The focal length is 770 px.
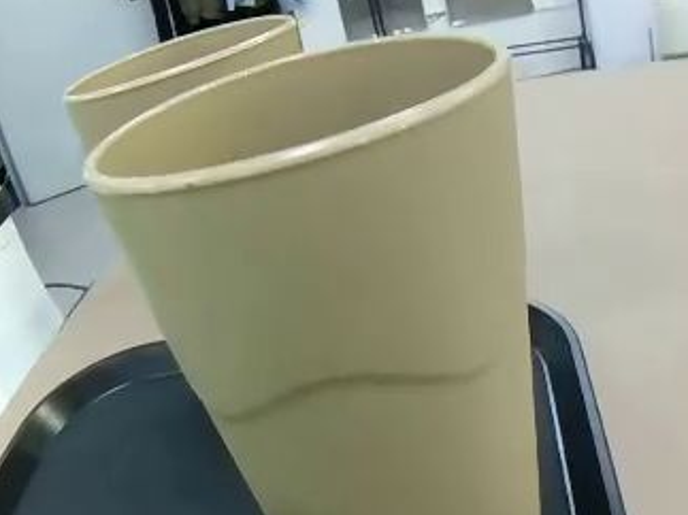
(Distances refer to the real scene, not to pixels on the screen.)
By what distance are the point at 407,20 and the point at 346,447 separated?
380.4 cm

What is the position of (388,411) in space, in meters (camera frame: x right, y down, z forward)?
(0.008, 0.028, 0.139)

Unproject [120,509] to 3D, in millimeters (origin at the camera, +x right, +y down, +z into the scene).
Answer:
(-93, 101, 297)

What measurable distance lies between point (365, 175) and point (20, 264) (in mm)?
607

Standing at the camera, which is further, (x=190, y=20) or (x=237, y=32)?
(x=190, y=20)

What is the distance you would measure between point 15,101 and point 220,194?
4305mm

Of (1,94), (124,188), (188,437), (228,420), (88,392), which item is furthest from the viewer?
(1,94)

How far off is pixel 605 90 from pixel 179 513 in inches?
20.50

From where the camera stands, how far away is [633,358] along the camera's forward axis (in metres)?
0.303

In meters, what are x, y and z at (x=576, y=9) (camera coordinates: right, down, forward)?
(1.133, -1.272, 3.647)

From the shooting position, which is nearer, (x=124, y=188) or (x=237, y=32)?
(x=124, y=188)

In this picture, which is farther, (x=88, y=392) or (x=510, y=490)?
(x=88, y=392)

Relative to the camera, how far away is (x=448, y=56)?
6.69 inches

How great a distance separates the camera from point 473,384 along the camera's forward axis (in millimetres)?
145

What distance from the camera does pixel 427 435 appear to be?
144mm

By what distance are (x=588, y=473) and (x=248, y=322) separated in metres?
0.157

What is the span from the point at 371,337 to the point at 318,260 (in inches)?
0.70

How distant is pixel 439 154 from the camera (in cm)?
12.2

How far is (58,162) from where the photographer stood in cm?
409.7

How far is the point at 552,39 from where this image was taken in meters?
3.740

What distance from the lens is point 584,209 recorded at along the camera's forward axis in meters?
0.440

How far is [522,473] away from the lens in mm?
168

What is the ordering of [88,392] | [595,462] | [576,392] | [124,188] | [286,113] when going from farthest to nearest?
[88,392] > [576,392] > [595,462] > [286,113] > [124,188]
